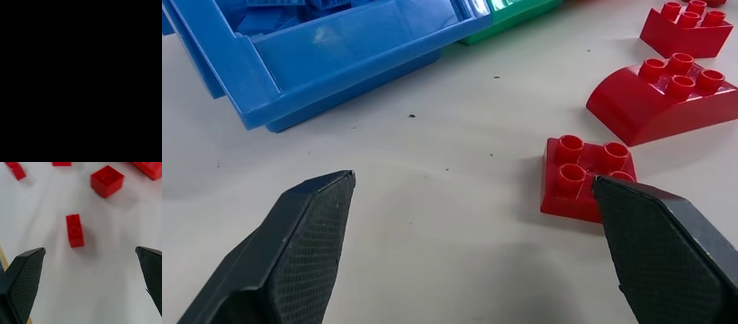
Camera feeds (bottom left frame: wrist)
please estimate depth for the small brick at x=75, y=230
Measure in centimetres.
15.1
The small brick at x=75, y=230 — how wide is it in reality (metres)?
0.016
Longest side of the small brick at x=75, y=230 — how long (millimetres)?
39
